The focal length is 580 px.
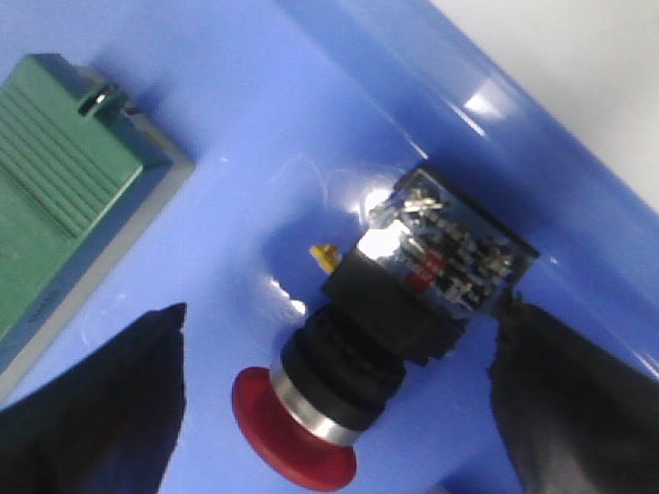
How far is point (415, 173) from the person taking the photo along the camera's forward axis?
0.446 ft

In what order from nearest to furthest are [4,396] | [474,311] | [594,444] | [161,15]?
1. [594,444]
2. [474,311]
3. [161,15]
4. [4,396]

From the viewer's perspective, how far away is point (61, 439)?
0.07 metres

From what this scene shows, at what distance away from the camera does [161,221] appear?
7.12 inches

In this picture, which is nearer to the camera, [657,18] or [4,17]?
[657,18]

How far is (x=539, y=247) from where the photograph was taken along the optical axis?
0.15m

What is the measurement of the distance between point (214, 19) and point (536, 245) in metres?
0.11

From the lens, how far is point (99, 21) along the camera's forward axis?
0.17 m

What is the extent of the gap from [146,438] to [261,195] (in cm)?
9.0

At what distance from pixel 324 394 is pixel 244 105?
0.09 m

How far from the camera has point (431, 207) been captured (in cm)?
13.5

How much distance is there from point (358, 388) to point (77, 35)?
136 millimetres

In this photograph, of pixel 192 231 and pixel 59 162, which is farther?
pixel 192 231

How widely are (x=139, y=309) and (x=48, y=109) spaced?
0.07 meters

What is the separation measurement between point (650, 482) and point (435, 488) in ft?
0.35

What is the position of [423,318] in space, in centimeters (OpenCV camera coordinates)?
(2.2, 1.7, 13.9)

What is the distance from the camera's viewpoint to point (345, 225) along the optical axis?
0.553ft

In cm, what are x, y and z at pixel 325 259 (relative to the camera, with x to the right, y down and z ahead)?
(-0.1, 0.3, 16.5)

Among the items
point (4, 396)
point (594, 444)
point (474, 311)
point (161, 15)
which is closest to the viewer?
point (594, 444)

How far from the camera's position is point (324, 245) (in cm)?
16.9

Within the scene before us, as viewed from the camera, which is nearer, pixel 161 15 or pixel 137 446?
pixel 137 446

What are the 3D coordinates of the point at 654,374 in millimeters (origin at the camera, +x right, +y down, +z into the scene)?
(87, 34, 157)

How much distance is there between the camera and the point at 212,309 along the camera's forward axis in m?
0.18
